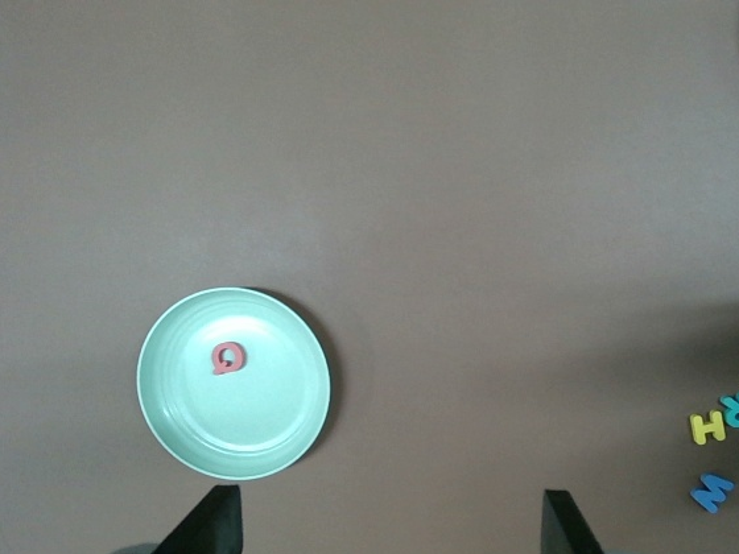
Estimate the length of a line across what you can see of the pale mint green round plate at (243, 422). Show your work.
True span ≈ 19.7 cm
Opposite edges: (137, 383), (329, 383)
Span in pixels = 329 - 137 = 192 px
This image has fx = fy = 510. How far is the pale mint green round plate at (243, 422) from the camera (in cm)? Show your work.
Distance = focal length * true span / span in pixels = 510 * 19.7 / 192 = 52.3 cm
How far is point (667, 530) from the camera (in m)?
0.546
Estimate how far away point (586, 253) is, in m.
0.518
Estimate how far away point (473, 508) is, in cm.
54.8
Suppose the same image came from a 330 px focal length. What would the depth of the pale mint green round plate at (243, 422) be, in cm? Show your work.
Distance = focal length * true span / span in pixels = 330 * 19.7 / 192 = 33.9 cm
